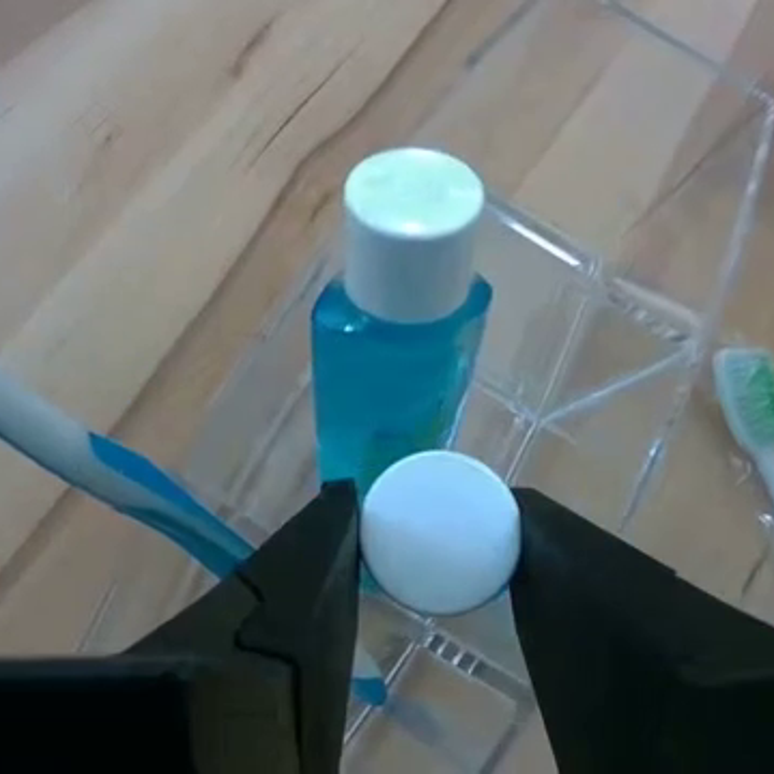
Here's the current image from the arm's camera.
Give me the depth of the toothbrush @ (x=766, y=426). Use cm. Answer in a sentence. From where the picture was taken, the toothbrush @ (x=766, y=426) is about 20 centimeters away.
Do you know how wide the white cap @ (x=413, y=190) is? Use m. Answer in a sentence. The white cap @ (x=413, y=190) is approximately 0.02 meters in width.
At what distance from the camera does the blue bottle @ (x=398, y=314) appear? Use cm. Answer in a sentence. From the viewpoint of this photo, the blue bottle @ (x=398, y=314) is 12 centimeters away.
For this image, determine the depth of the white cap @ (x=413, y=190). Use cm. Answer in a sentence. The camera is separated from the white cap @ (x=413, y=190) by 11 centimeters.
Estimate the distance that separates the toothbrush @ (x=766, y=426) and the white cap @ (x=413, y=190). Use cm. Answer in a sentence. The distance of the toothbrush @ (x=766, y=426) from the white cap @ (x=413, y=190) is about 14 centimeters.
